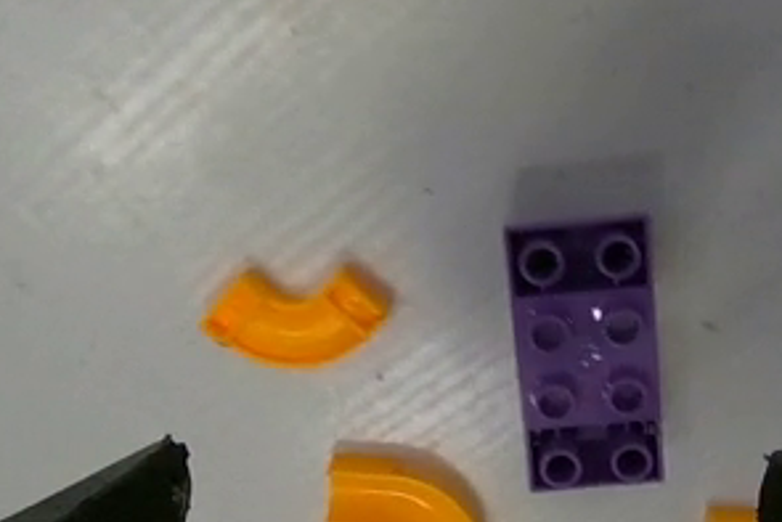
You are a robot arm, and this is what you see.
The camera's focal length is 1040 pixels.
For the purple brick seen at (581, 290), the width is 3.0 centimeters.
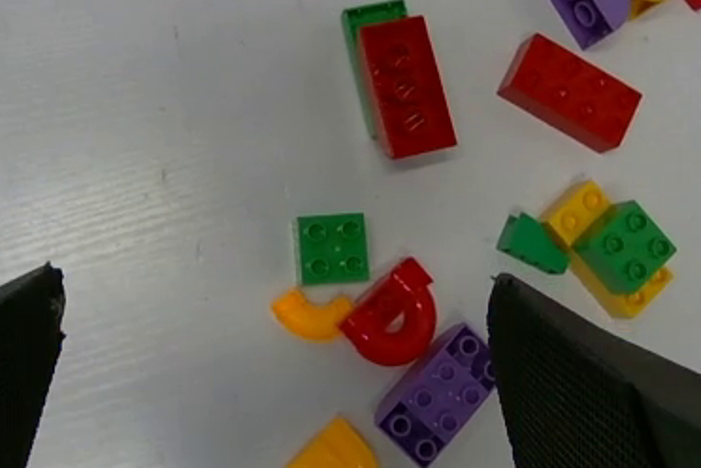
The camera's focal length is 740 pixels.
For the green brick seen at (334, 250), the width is 3.2 centimeters.
